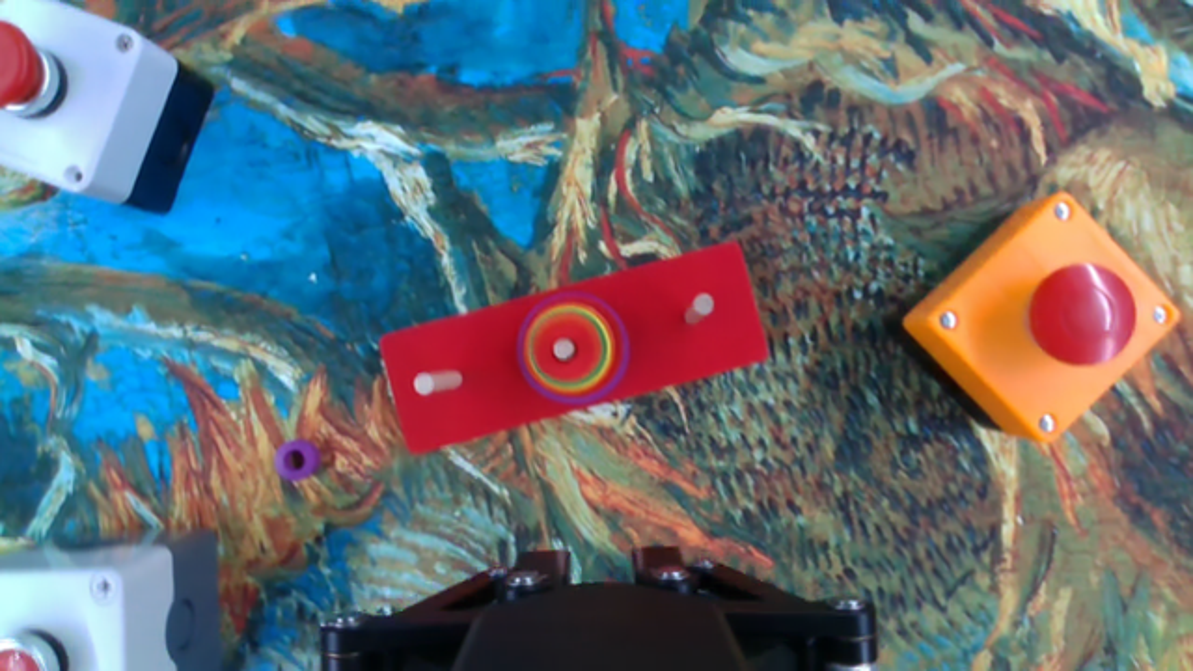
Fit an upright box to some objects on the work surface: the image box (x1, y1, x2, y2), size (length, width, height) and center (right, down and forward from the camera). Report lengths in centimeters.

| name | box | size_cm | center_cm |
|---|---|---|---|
| orange push button box | [904, 194, 1180, 442] | [8.2, 7.6, 8.8] | [18.1, -0.7, 35.5] |

